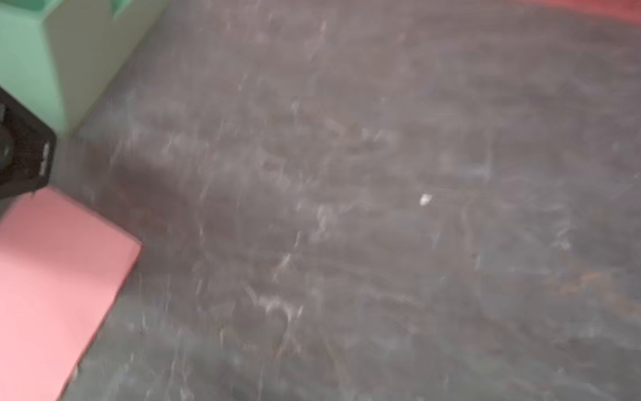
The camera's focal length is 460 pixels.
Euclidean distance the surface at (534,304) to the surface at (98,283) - 10 inches.
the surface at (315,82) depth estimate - 15 inches.
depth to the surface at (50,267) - 10 inches.
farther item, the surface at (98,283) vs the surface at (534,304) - The surface at (534,304).
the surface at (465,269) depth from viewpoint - 12 inches.
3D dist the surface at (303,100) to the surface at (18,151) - 11 inches.
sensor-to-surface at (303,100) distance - 15 inches.
